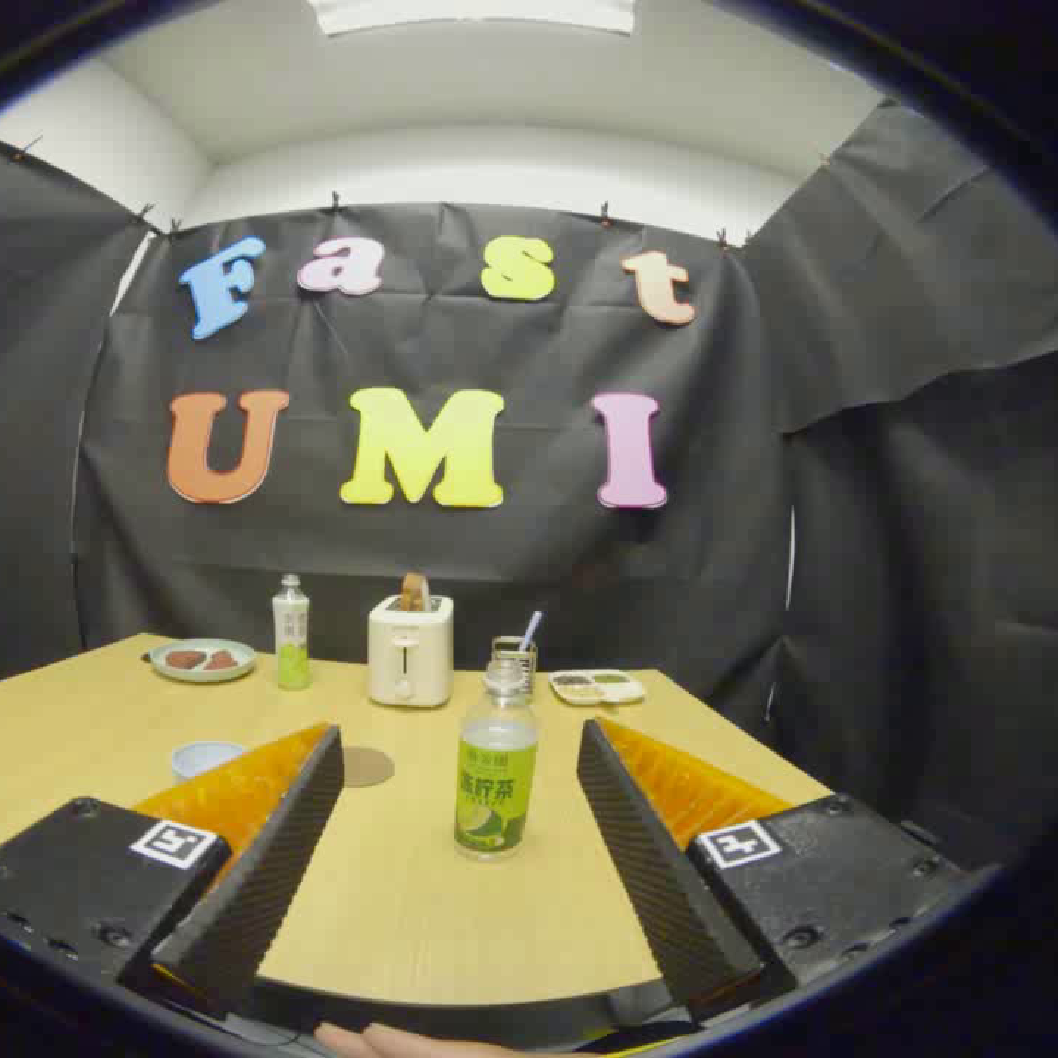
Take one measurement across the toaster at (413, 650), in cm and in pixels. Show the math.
True size ≈ 12.5 cm
Edge pixels: (368, 649), (451, 652)
Apparent size = √((451 - 368)² + (652 - 649)²) = 83 px
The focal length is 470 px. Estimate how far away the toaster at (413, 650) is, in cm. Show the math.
Distance = focal length · true size / apparent size = 470 · 12.5 / 83 = 70.8 cm
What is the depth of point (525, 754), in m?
0.312
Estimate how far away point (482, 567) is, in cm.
93.7
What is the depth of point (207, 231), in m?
1.003
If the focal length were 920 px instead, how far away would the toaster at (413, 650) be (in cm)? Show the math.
Distance = focal length · true size / apparent size = 920 · 12.5 / 83 = 138.6 cm
